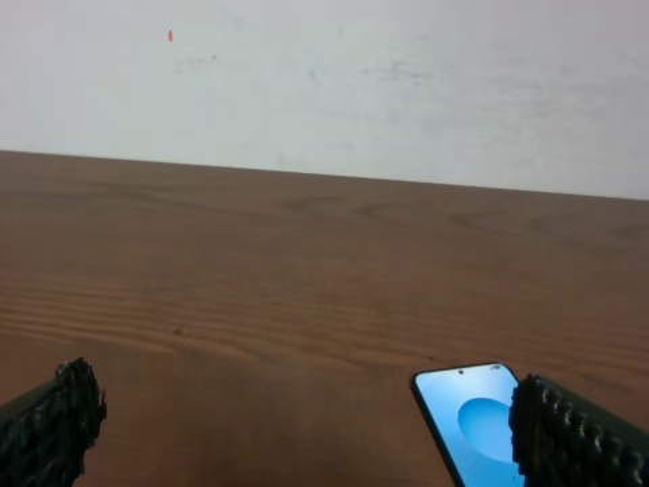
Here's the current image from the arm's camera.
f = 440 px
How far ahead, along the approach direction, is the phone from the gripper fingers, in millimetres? 152 millimeters
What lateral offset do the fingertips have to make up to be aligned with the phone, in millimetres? right 107 millimeters
